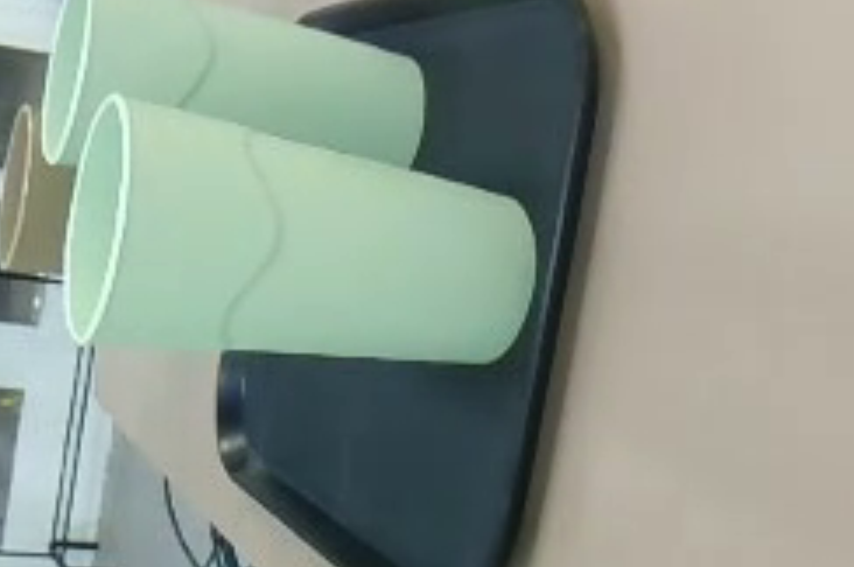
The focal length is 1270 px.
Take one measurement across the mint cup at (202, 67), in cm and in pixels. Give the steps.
Physical size ≈ 16.5 cm
Endpoints: (51, 66), (418, 70)
Size in the image = √((418 − 51)² + (70 − 66)²) = 367 px
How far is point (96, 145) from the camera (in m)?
0.45
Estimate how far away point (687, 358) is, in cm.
37.1
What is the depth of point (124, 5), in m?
0.49
